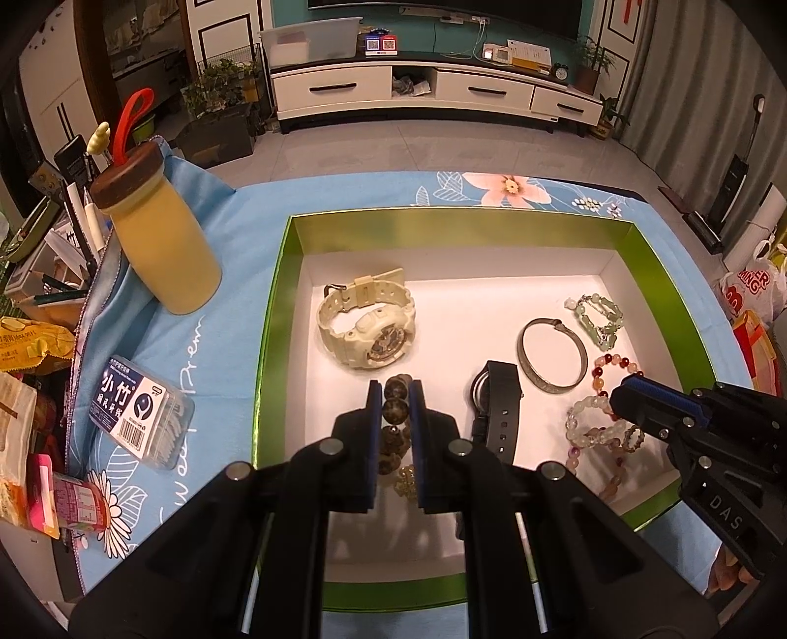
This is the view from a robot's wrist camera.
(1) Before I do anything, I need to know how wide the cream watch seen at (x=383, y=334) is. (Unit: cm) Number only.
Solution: 5.8
